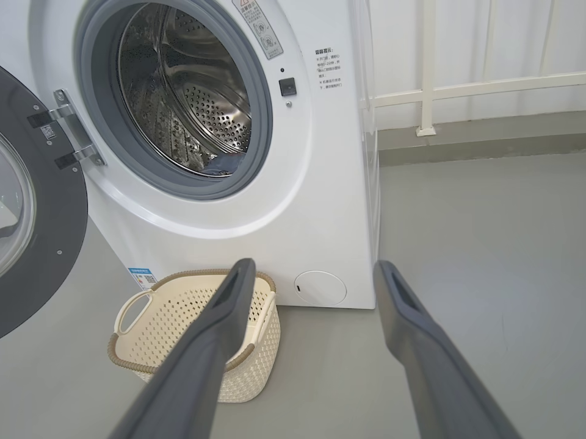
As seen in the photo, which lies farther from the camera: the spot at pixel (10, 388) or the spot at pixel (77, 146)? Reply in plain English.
It would be the spot at pixel (10, 388).
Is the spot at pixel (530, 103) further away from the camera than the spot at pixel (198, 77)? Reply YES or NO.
YES
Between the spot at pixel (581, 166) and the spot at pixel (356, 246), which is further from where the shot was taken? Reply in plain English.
Looks like the spot at pixel (581, 166).
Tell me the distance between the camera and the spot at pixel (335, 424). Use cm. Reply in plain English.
Somewhere near 42.8 cm.
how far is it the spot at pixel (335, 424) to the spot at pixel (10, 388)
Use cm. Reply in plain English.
approx 69.1 cm
